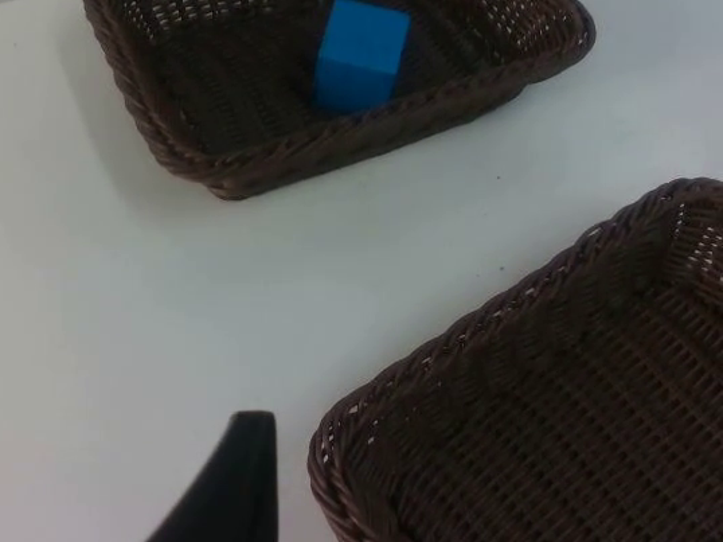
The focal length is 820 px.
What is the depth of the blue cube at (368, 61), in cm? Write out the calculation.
True size ≈ 4.8 cm
Opposite edges: (320, 49), (396, 69)
Size in pixels = √((396 − 320)² + (69 − 49)²) = 79 px
Depth = focal length × true size / size in pixels = 820 × 4.8 / 79 = 49.8 cm
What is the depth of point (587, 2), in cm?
63.8
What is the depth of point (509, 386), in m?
0.450
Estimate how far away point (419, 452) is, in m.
0.427
